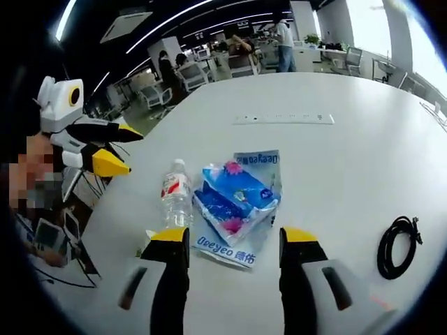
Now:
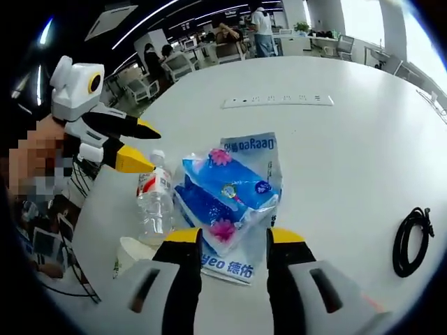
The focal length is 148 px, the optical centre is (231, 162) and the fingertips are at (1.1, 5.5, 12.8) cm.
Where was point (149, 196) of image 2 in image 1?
[172, 197]
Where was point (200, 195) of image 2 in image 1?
[216, 198]
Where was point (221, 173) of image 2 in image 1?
[234, 181]
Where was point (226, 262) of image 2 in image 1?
[234, 251]
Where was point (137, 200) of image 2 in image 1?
[161, 200]
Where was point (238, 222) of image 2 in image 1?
[245, 218]
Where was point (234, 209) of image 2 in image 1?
[243, 208]
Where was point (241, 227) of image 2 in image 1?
[248, 222]
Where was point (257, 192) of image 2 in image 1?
[261, 197]
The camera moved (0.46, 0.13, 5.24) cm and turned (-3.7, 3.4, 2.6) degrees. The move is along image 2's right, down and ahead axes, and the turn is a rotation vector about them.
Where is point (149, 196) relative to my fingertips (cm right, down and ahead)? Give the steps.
Same point in image 1: (172, 197)
Lens distortion: too large to triangulate
Depth by eye ≈ 18.0 cm
Right of the camera ≈ -11.6 cm
Down from the camera ≈ 4.8 cm
From the fingertips = (right, down, depth) - fingertips = (-11.6, 4.8, 18.0) - (1.1, 5.5, 12.8) = (-12.7, -0.7, 5.2) cm
Between the fingers? no
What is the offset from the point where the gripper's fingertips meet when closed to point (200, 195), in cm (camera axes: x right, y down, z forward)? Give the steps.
Same point in image 1: (216, 198)
Lens distortion: small
Corrected for the turn = (216, 198) rotated by (3.7, -3.4, -2.6) degrees = (209, 189)
Shift in x = 209 - 200 = 9 px, too small to triangulate
Depth by eye ≈ 19.1 cm
Right of the camera ≈ -4.2 cm
Down from the camera ≈ 4.5 cm
From the fingertips = (right, down, depth) - fingertips = (-4.2, 4.5, 19.1) - (1.1, 5.5, 12.8) = (-5.3, -1.0, 6.3) cm
Between the fingers? no
